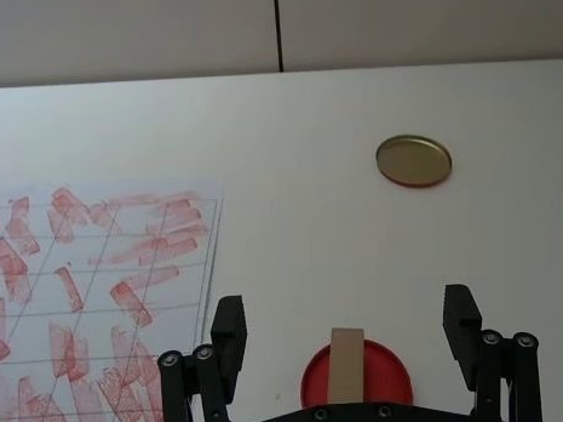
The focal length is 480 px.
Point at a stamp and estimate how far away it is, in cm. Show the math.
Pixel: (345, 359)
Opposite edges: (329, 365), (364, 366)
Apparent span = sqrt((364 - 329)^2 + (366 - 365)^2) = 35 px
True span: about 1.8 cm
Depth = focal length * true span / apparent span = 480 * 1.8 / 35 = 24.7 cm
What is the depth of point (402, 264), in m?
0.34
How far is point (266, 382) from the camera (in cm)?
28.1
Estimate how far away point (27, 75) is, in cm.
50.7
